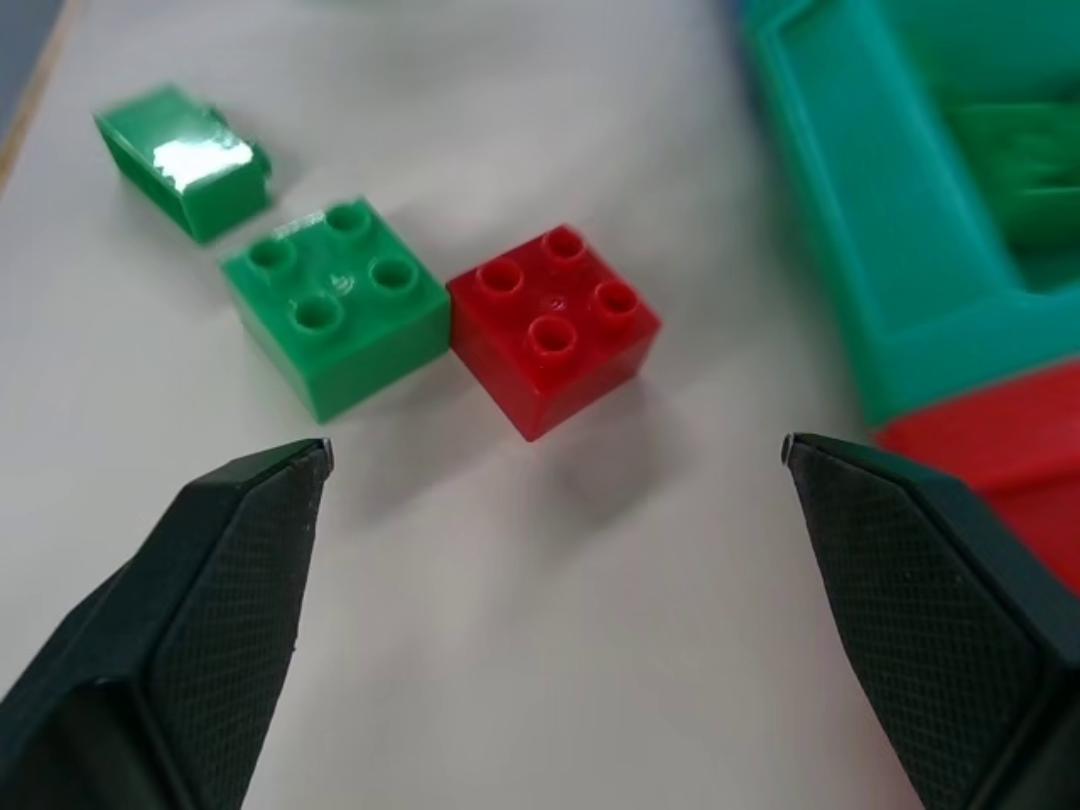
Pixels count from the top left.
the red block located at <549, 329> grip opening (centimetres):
3.6
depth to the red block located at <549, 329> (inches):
5.1
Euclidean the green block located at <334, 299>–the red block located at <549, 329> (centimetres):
4.1
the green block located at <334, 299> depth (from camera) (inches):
4.9
